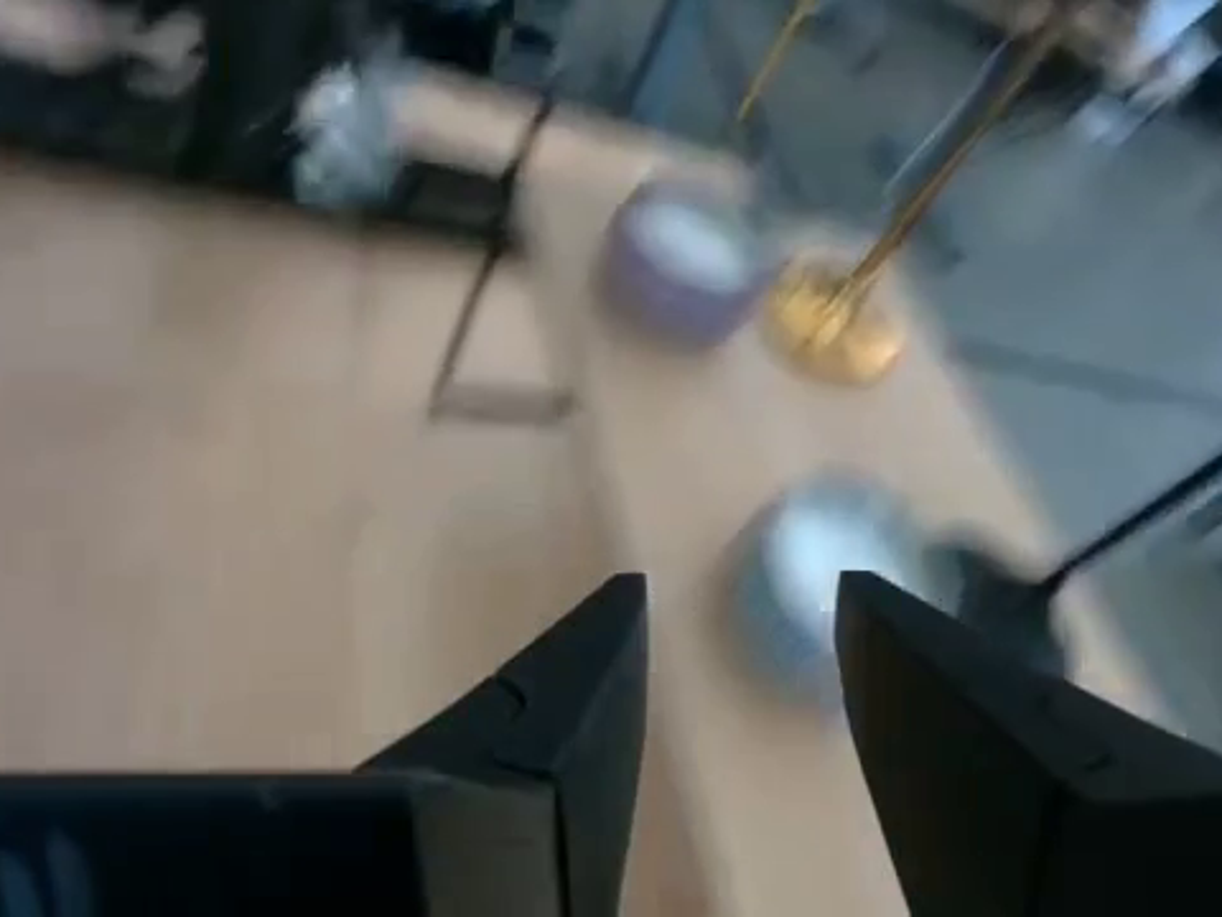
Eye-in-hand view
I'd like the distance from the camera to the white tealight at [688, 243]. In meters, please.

The camera is 0.290 m from the white tealight at [688, 243].

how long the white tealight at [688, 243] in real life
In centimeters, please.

That's around 4.5 cm.

